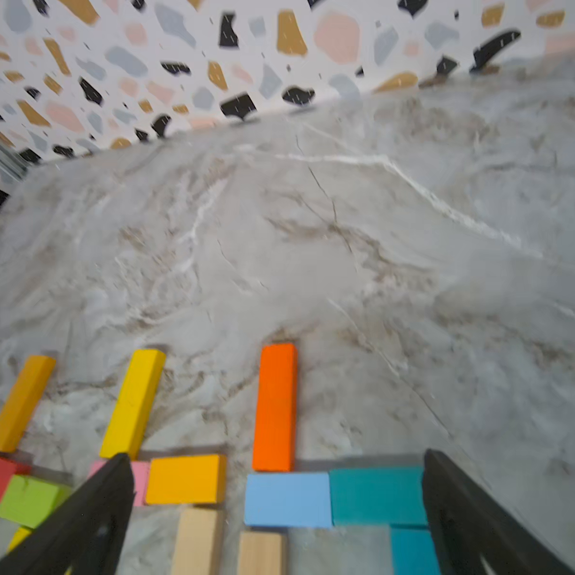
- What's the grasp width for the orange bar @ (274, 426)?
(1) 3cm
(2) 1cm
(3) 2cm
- (1) 3cm
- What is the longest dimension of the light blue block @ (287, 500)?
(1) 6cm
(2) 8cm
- (1) 6cm
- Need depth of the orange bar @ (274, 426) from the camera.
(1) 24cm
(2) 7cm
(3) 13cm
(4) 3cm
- (1) 24cm
